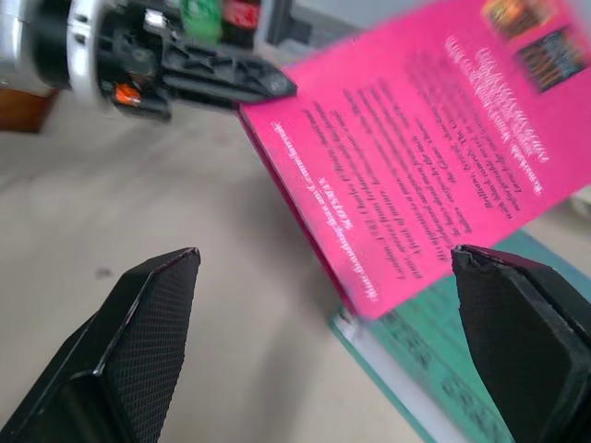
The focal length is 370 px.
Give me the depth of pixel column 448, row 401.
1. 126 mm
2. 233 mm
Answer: 2
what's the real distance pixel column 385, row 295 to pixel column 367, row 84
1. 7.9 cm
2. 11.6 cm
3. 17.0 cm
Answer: 2
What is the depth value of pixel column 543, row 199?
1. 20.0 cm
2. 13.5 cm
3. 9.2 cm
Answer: 1
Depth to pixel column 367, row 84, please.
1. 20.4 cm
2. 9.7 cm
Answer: 1
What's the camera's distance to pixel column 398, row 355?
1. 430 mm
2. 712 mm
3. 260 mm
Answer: 3
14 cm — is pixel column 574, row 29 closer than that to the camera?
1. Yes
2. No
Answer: 2
